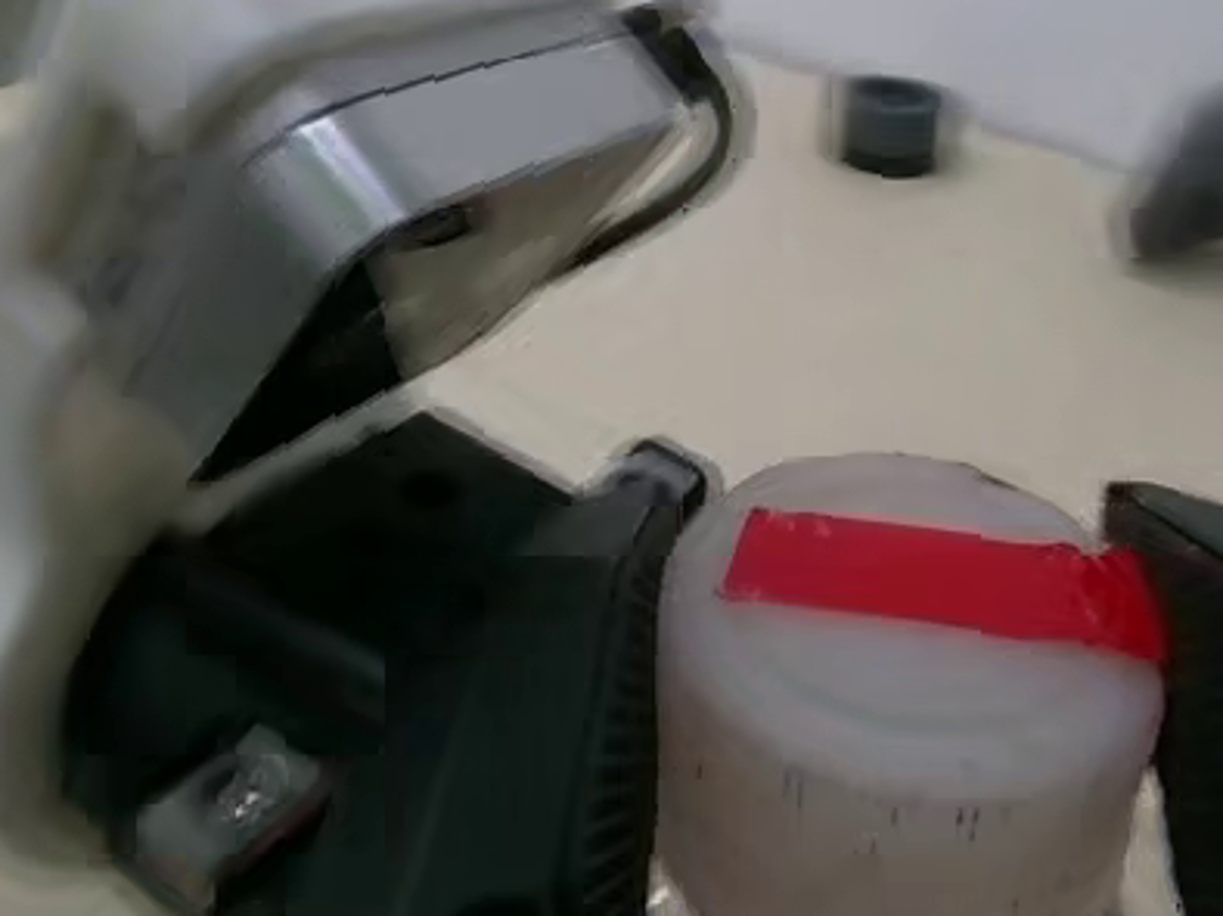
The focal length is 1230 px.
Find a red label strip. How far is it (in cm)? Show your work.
Location: (1013, 591)
Edge pixels: (737, 547), (1154, 609)
Size in pixels = √((1154 - 737)² + (609 - 547)²) = 422 px
Real size ≈ 3.1 cm
Depth = focal length · real size / size in pixels = 1230 · 3.1 / 422 = 9.0 cm
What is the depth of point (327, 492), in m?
0.132
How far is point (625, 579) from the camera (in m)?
0.081
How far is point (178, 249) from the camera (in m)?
0.084
